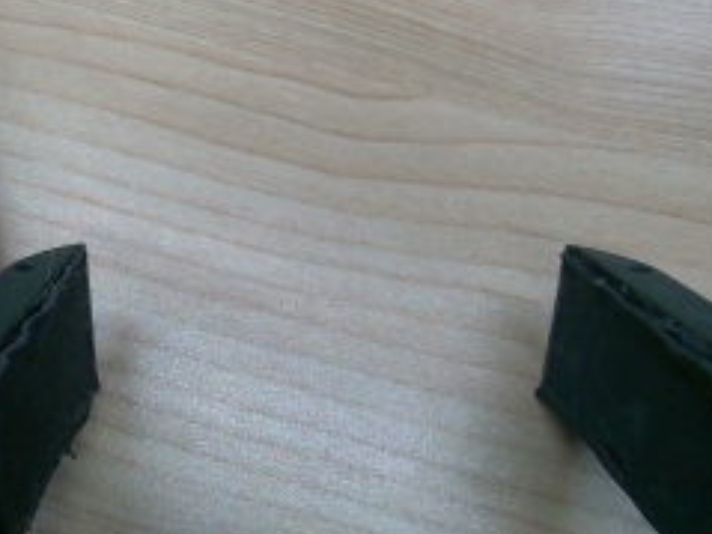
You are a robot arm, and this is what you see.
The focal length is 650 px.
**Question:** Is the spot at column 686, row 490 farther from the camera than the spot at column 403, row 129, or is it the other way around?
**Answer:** The spot at column 403, row 129

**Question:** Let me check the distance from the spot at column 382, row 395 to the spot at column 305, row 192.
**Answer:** About 3.9 cm

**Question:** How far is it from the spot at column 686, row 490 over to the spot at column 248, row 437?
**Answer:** About 5.8 cm

